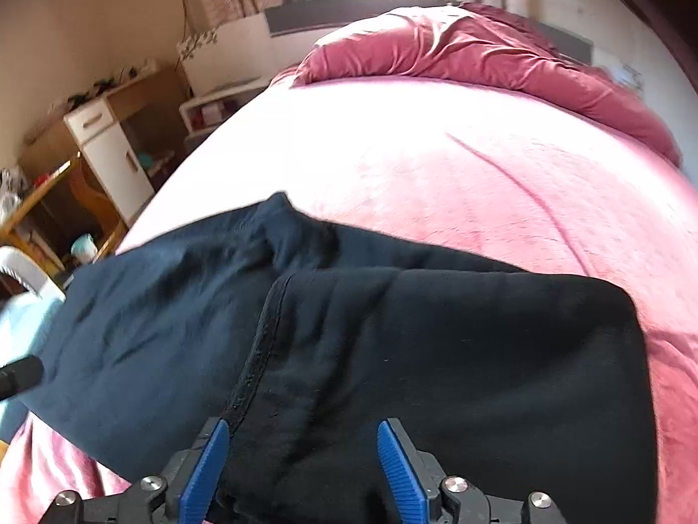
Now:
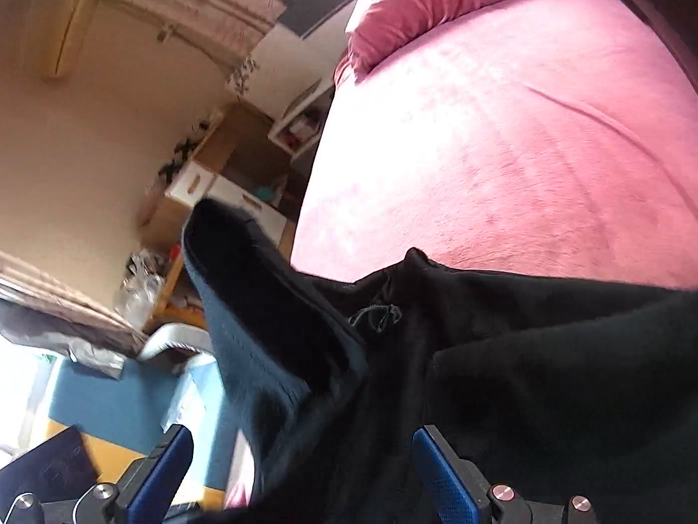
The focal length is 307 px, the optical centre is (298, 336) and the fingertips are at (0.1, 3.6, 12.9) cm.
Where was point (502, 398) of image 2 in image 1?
[354, 322]
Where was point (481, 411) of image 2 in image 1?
[322, 333]
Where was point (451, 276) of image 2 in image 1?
[310, 222]
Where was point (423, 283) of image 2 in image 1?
[281, 220]
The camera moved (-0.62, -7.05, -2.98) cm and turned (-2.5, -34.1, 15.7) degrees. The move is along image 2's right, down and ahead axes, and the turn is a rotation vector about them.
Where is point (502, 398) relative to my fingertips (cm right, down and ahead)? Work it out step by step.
In image 1: (354, 322)
Lens distortion: too large to triangulate
Estimated depth: about 14.8 cm
Right of the camera: about 12.0 cm
Down from the camera: about 3.7 cm
Offset = (right, down, depth) - fingertips = (12.0, 3.7, 14.8) - (0.1, 3.6, 12.9) = (11.9, 0.1, 1.9) cm
Would closing now pinch that exact spot? no
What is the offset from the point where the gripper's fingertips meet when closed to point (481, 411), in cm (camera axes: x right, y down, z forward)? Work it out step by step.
In image 1: (322, 333)
Lens distortion: too large to triangulate
Estimated depth: about 15.9 cm
Right of the camera: about 11.2 cm
Down from the camera: about 4.6 cm
Offset = (right, down, depth) - fingertips = (11.2, 4.6, 15.9) - (0.1, 3.6, 12.9) = (11.1, 1.0, 3.0) cm
Would closing now pinch that exact spot? no
